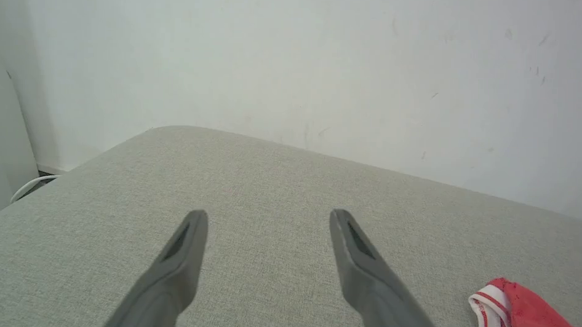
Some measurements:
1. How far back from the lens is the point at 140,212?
318 mm.
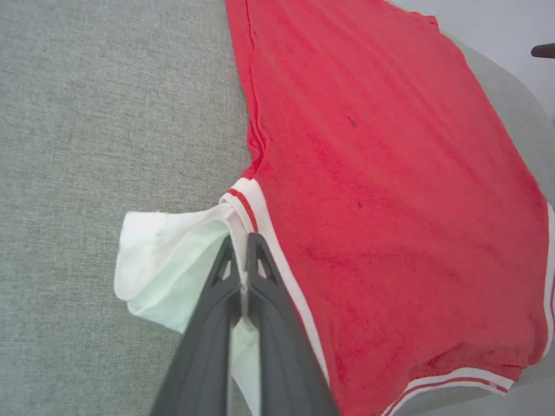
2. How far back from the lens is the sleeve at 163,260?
114 mm.
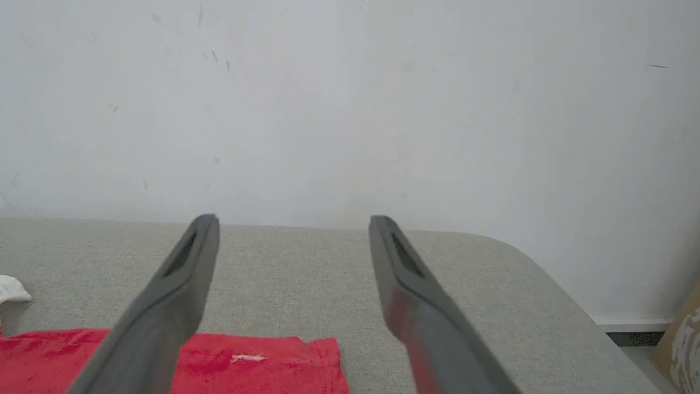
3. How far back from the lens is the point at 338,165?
608 mm.
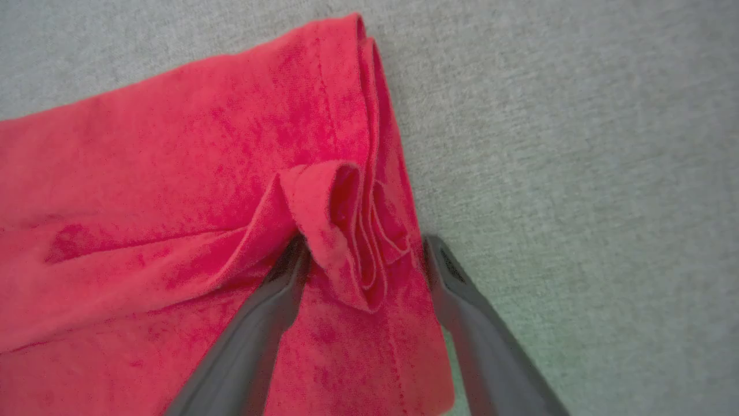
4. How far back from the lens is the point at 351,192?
85 mm.
